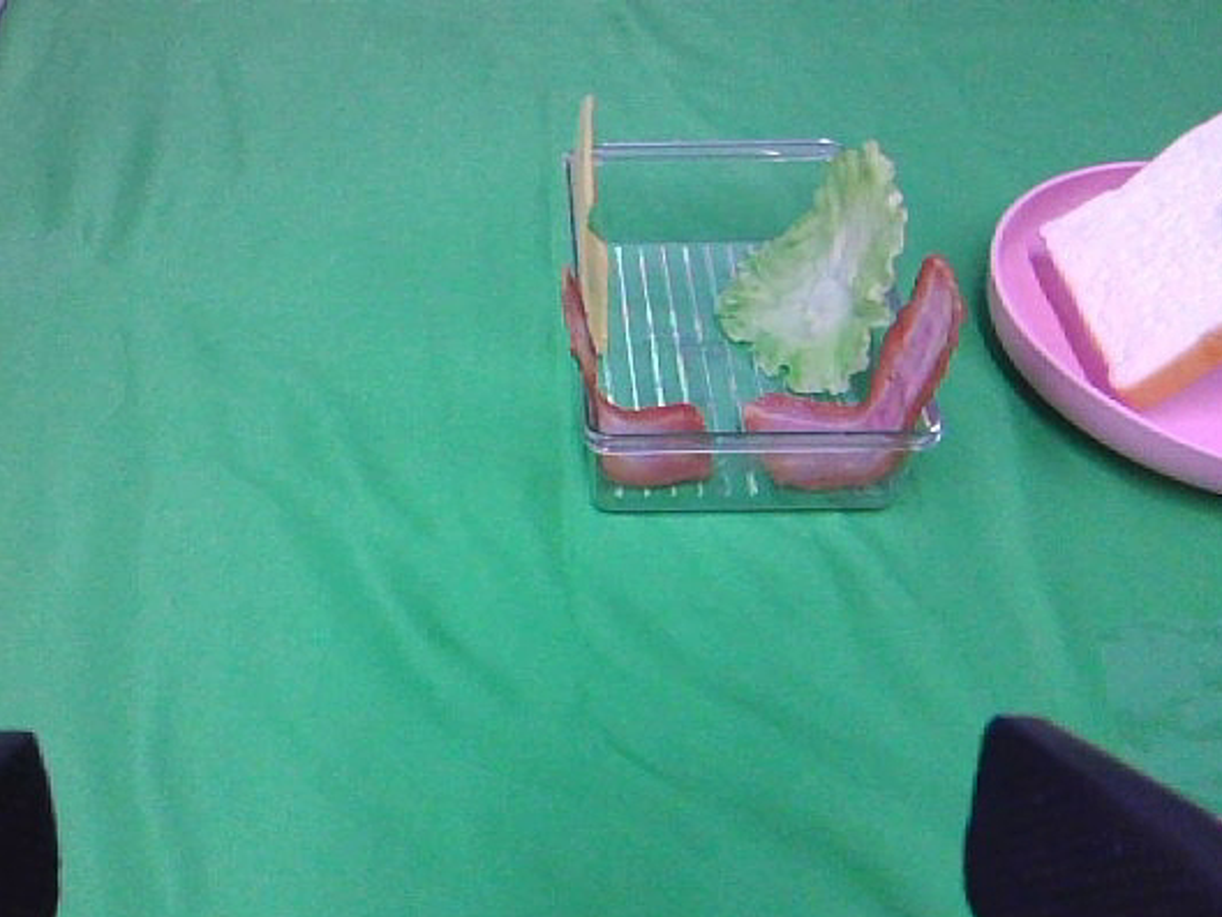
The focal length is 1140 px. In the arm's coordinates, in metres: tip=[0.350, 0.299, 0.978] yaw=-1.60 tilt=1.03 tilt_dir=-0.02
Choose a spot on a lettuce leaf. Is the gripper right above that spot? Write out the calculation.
Lettuce leaf: at (805, 301)
Going straight down, the gripper lands: below the image
Gap right in the image ≈ 0.139 m
Gap up in the image ≈ 0.348 m
Image right, in the arm's axes = (cos(yaw), sin(yaw)) = (cos(-1.60), sin(-1.60)) = (-0.029, -1.000)
Image up, in the arm's axes = (-sin(yaw), cos(yaw)) = (1.000, -0.029)
Move = gap right × image right + gap up × image up = 0.139 × (-0.029, -1.000) + 0.348 × (1.000, -0.029) = (0.344, -0.149) m
Goal = tip + move = (0.350, 0.299) + (0.344, -0.149) = (0.694, 0.150) m
Length of the move = √(0.344² + (-0.149)²) = 0.375 m
Lined up (within 0.02 m)? 0.375 ≥ 0.02, so no
